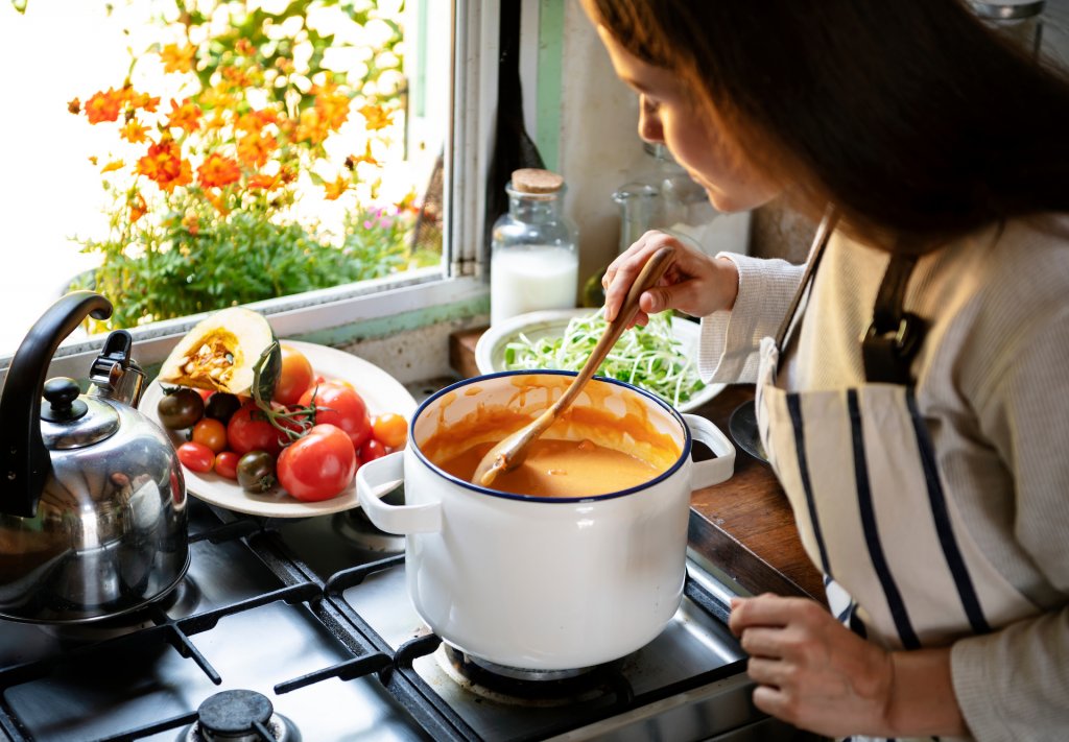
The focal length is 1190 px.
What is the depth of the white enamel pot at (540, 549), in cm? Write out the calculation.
Edges: (355, 476), (733, 473)
True span ≈ 27.6 cm
Apparent span = sqrt((733 - 355)^2 + (476 - 473)^2) = 378 px
Distance from the camera = focal length * true span / apparent span = 1190 * 27.6 / 378 = 86.9 cm
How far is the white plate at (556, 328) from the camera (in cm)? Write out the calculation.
Edges: (477, 340), (724, 387)
True span ≈ 30.5 cm
Apparent span = sqrt((724 - 477)^2 + (387 - 340)^2) = 251 px
Distance from the camera = focal length * true span / apparent span = 1190 * 30.5 / 251 = 144.6 cm
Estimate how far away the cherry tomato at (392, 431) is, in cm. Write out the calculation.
Edges: (390, 412), (390, 448)
True span ≈ 3.8 cm
Apparent span = 448 - 412 = 36 px
Distance from the camera = focal length * true span / apparent span = 1190 * 3.8 / 36 = 125.6 cm
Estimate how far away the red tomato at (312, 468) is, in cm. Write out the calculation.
Edges: (276, 464), (357, 464)
True span ≈ 7.8 cm
Apparent span = 357 - 276 = 81 px
Distance from the camera = focal length * true span / apparent span = 1190 * 7.8 / 81 = 114.6 cm
